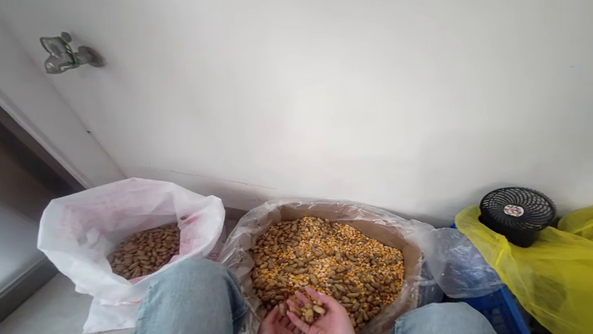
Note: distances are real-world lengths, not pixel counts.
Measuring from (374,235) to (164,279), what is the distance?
59.5 cm

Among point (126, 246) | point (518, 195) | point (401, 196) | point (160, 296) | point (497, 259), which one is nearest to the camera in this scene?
point (160, 296)

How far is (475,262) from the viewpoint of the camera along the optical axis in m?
0.49

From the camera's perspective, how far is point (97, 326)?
0.67 meters

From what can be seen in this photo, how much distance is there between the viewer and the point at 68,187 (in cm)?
76.9

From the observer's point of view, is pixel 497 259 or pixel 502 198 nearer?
pixel 497 259

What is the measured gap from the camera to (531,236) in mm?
513

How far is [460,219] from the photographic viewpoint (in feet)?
1.86

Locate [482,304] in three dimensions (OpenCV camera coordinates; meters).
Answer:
(0.396, 0.390, 0.472)

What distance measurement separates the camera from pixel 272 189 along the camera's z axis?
0.83 m

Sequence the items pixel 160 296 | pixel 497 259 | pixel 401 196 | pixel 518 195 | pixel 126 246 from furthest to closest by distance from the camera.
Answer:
pixel 126 246 > pixel 401 196 > pixel 518 195 > pixel 497 259 > pixel 160 296

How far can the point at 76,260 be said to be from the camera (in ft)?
1.57

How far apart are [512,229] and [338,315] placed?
1.592ft

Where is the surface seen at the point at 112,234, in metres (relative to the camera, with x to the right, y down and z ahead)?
(-0.563, 0.279, 0.817)

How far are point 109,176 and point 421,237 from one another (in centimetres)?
95.1

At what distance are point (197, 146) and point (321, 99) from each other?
0.39m

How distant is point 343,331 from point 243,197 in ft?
2.01

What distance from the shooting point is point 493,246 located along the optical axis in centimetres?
48.2

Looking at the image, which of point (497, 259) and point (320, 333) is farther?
point (497, 259)

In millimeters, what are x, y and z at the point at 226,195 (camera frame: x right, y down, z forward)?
(-236, 131, 887)

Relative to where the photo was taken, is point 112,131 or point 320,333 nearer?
point 320,333

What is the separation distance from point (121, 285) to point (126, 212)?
327mm

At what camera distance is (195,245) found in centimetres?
67.2
